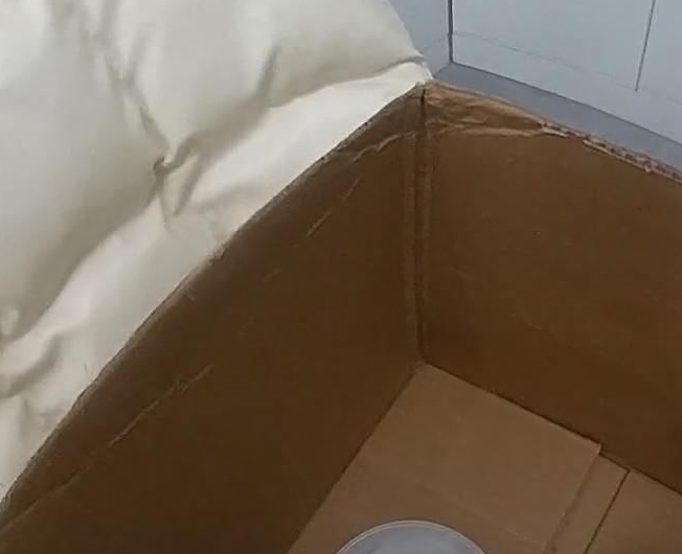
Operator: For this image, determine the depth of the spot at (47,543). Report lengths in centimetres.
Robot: Somewhere near 17.8 cm.
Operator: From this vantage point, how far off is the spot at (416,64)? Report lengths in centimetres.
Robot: Around 41.4 cm.
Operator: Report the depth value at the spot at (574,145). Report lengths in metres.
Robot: 0.235 m.
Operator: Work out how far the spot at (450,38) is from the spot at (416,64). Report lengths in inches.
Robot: Somewhere around 41.1 in.
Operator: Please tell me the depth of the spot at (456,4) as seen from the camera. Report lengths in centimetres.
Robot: The camera is 128.3 cm from the spot at (456,4).
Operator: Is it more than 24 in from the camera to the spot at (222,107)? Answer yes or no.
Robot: No.
